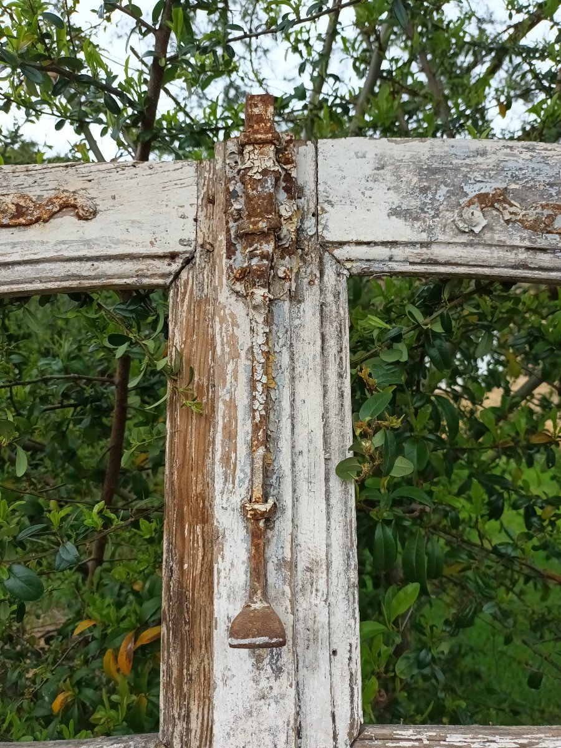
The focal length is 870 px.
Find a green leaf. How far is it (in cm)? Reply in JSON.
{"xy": [415, 560], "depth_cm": 58.0}
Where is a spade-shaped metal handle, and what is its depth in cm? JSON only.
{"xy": [257, 606], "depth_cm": 43.9}
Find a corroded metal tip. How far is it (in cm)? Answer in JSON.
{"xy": [257, 628], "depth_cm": 42.9}
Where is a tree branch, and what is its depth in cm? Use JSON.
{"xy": [112, 454], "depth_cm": 72.6}
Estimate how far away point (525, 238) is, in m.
0.497
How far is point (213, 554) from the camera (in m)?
0.467
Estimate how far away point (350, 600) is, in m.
0.472
